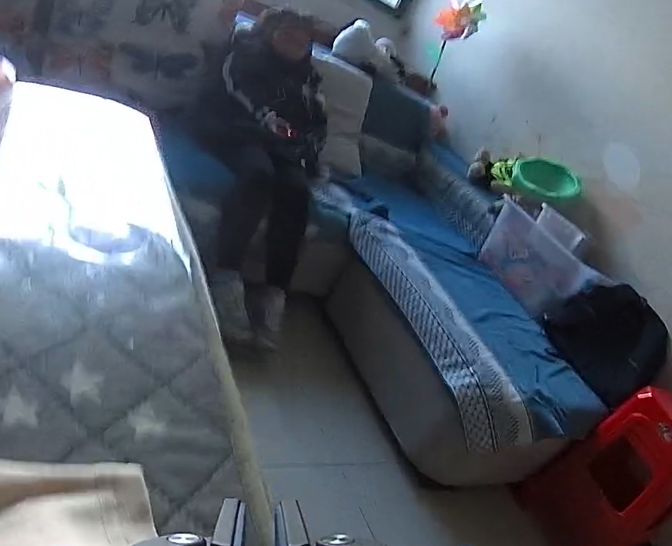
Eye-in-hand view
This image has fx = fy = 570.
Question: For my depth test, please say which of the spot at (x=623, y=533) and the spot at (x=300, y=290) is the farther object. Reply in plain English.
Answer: Of the spot at (x=623, y=533) and the spot at (x=300, y=290), the more remote from the camera is the spot at (x=300, y=290).

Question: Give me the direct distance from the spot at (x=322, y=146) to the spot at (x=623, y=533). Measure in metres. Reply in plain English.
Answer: Going straight from the spot at (x=322, y=146) to the spot at (x=623, y=533) covers 1.55 meters.

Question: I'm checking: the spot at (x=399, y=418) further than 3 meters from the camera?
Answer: no

